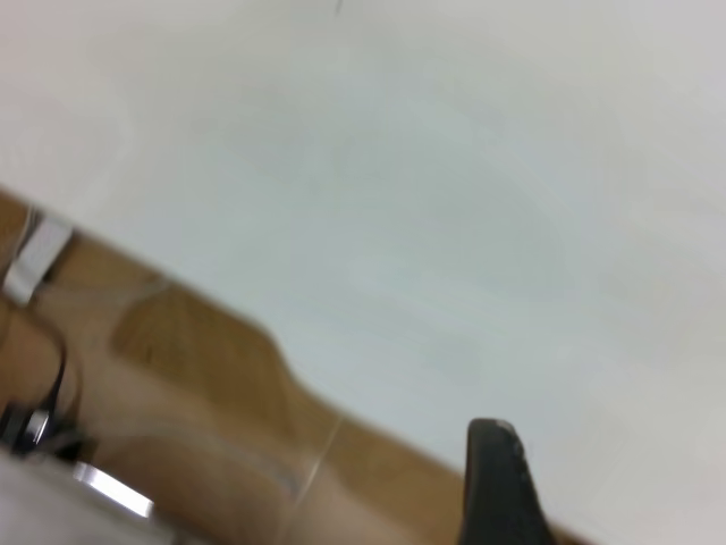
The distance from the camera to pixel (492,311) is 0.46 meters.
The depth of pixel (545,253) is 0.47 meters.
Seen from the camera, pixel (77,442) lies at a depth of 1.15 meters.
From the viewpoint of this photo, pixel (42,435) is 1.15 meters away.
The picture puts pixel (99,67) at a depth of 0.52 meters.
